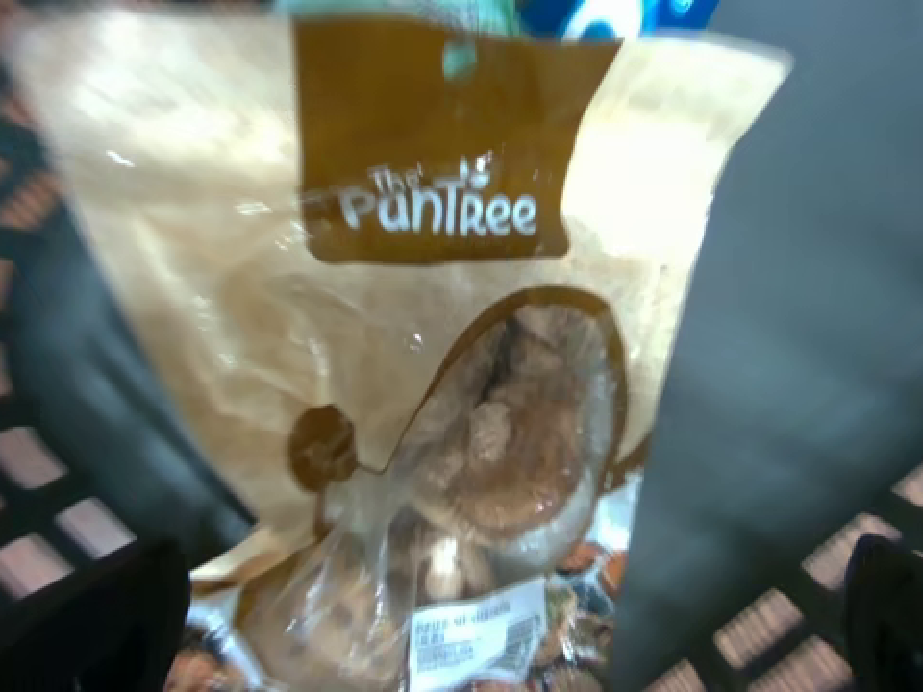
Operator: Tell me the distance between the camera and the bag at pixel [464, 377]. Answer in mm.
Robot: 184 mm
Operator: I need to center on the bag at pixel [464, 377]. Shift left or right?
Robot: left
